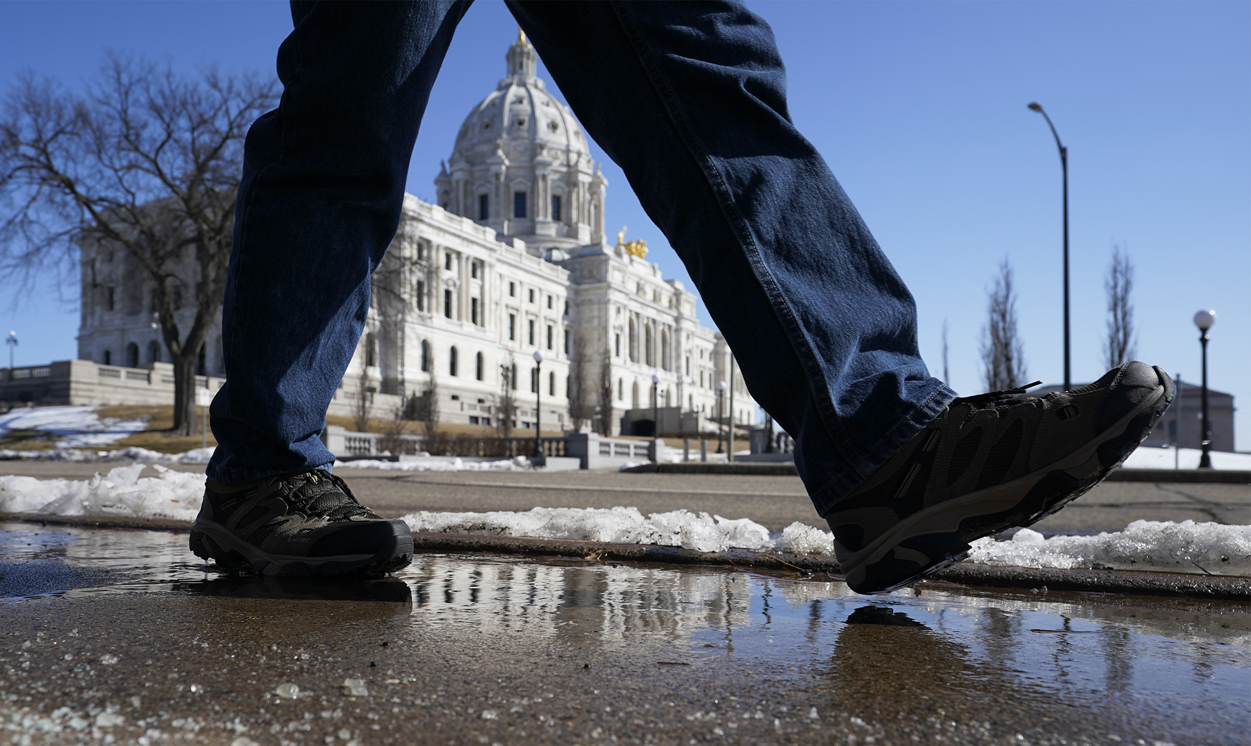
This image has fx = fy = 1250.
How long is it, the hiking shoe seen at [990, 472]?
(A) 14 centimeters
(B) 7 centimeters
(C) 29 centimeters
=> (C) 29 centimeters
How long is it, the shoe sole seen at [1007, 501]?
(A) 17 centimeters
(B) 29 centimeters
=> (B) 29 centimeters
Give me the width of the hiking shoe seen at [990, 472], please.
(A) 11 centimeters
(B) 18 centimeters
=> (A) 11 centimeters
